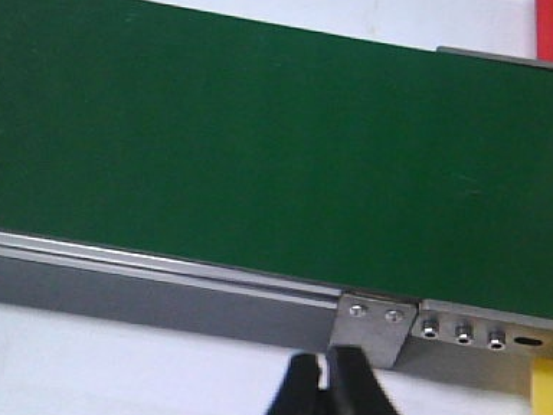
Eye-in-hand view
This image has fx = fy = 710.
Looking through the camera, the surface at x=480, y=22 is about 0.491 meters away.
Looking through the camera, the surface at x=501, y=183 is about 0.326 meters away.
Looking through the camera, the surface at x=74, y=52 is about 0.358 meters away.
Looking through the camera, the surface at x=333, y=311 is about 0.304 meters away.
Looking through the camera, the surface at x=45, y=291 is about 0.340 meters away.
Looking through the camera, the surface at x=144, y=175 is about 0.319 meters away.
